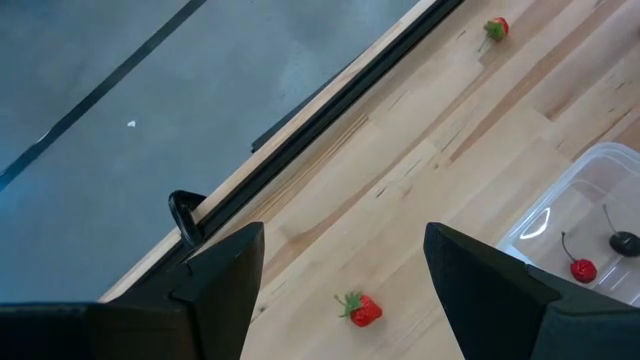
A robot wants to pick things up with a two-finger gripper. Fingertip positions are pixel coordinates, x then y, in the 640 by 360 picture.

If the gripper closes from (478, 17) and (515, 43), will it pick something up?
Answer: Yes

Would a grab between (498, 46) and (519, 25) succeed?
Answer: No

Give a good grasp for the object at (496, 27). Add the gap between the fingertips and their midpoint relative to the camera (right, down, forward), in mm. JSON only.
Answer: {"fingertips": [[497, 9], [497, 52]], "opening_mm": 60, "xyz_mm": [219, -191, 402]}

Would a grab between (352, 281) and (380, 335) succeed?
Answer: Yes

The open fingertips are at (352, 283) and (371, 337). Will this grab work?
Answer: Yes

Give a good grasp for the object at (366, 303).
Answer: [[354, 287], [371, 332]]

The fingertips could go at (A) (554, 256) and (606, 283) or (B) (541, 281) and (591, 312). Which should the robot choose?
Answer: A

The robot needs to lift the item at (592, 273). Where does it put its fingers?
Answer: [[578, 249], [580, 292]]

